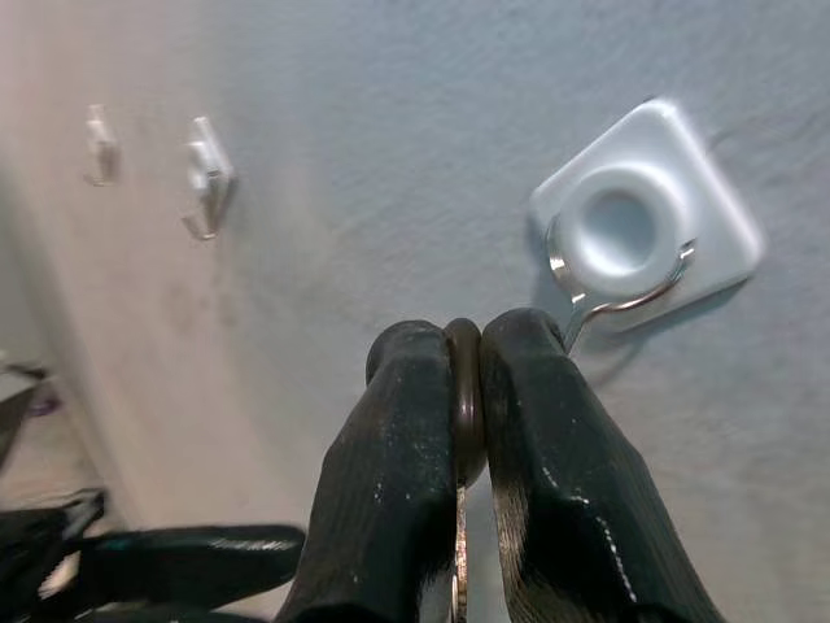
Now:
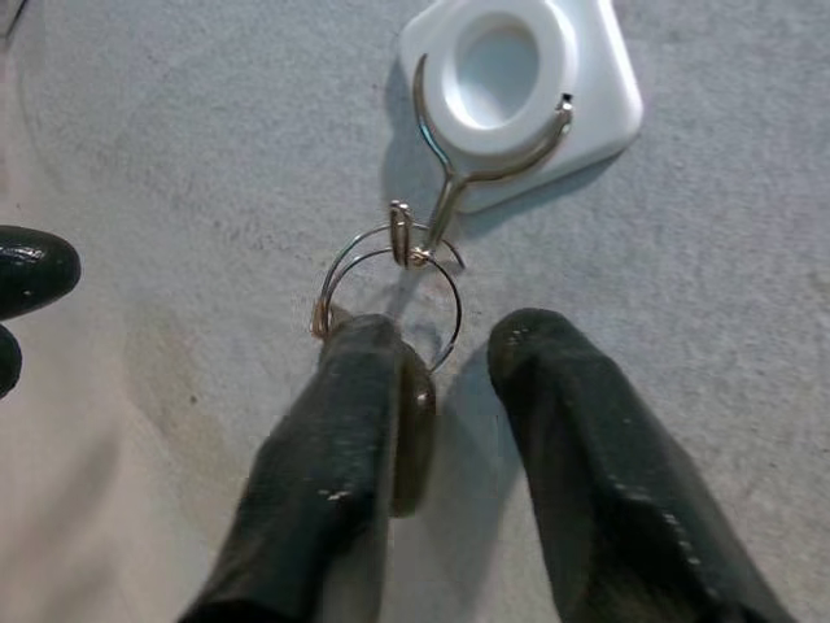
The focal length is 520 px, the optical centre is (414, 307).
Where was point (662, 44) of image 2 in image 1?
[764, 189]
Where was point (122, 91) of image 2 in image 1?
[311, 249]
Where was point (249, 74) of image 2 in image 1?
[409, 230]
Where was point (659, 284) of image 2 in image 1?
[809, 388]
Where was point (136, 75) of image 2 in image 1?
[320, 237]
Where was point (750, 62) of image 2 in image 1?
out of view
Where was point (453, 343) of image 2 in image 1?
hidden
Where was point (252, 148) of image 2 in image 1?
[422, 285]
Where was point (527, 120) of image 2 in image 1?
[654, 266]
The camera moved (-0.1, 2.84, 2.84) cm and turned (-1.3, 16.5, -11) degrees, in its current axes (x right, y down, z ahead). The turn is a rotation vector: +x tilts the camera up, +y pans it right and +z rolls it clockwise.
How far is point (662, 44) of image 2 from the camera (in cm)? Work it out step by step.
In image 1: (764, 189)
Lens distortion: small
Corrected for the turn = (764, 189) rotated by (1.3, -16.5, 11) degrees = (593, 240)
Shift in y = 240 - 44 = 196 px
Pixels from centre = 240 - 307 = -67 px
Depth = (focal length · move down - pixels from centre · move ahead) / shift = (520 · 2.84 - (-67) · 2.84) / 196 = (1476.8 - (-190.28)) / 196 = 1667.08 / 196 = 8.5 cm
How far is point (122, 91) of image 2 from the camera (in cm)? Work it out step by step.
In image 1: (311, 249)
Lens distortion: small
Corrected for the turn = (311, 249) rotated by (1.3, -16.5, 11) degrees = (158, 194)
Shift in y = 194 - 91 = 103 px
Pixels from centre = 194 - 307 = -113 px
Depth = (focal length · move down - pixels from centre · move ahead) / shift = (520 · 2.84 - (-113) · 2.84) / 103 = (1476.8 - (-320.92)) / 103 = 1797.72 / 103 = 17.5 cm
